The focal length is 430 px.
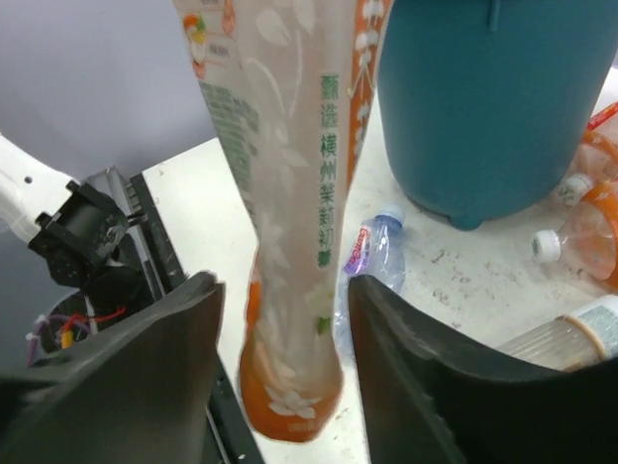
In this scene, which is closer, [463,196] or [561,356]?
[561,356]

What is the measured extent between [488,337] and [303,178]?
36.1cm

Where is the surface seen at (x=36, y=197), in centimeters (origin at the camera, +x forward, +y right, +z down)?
(39.5, -25.9, -3.2)

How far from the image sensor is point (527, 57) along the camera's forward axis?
12.99 inches

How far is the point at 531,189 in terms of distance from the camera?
455 millimetres

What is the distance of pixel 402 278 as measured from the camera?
17.54 inches

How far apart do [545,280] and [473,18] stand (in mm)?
266

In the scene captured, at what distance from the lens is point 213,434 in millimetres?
387

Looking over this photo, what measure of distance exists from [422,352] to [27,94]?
2.300 ft

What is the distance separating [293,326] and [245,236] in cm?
43.9

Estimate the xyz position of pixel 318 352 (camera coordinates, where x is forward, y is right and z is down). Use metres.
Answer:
(0.131, 0.003, 0.037)

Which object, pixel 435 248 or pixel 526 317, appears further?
pixel 435 248

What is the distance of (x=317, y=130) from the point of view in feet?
0.33

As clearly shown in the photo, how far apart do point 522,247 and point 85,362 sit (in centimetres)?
48.1

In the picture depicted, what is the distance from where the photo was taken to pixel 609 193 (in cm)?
41.0

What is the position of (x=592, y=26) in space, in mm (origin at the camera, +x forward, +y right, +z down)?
(323, 210, -152)

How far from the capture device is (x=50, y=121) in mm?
629

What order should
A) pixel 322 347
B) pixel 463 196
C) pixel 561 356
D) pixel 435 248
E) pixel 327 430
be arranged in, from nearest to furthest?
pixel 322 347 → pixel 561 356 → pixel 327 430 → pixel 463 196 → pixel 435 248

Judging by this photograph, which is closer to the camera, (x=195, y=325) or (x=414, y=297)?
(x=195, y=325)

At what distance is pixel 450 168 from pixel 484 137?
5.0 cm

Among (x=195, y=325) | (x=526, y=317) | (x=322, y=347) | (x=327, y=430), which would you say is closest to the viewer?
(x=195, y=325)

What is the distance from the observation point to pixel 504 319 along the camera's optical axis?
16.38 inches

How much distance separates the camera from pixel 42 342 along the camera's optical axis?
484 millimetres
